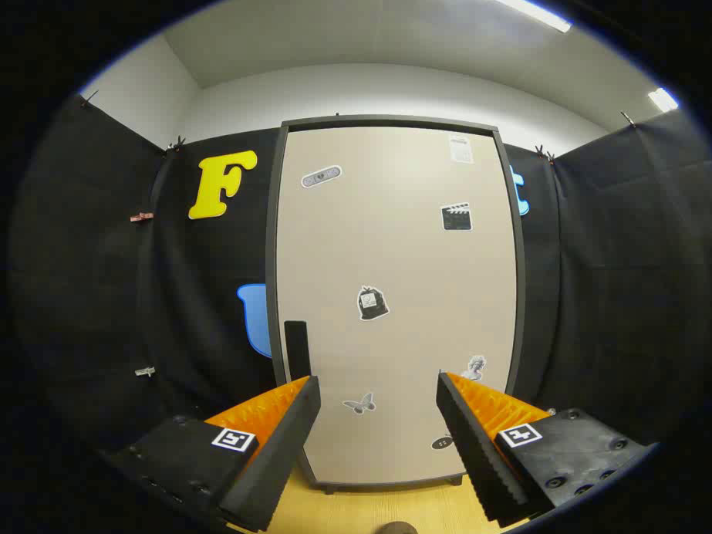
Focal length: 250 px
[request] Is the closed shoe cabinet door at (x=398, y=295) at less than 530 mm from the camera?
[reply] yes
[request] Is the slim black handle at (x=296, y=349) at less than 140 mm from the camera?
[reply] no
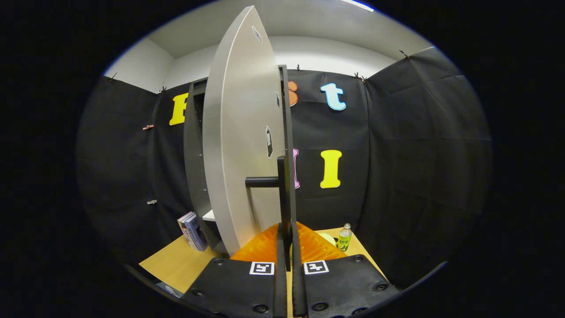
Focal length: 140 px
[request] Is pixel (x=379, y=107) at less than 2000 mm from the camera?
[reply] yes
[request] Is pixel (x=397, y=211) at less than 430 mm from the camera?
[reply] no
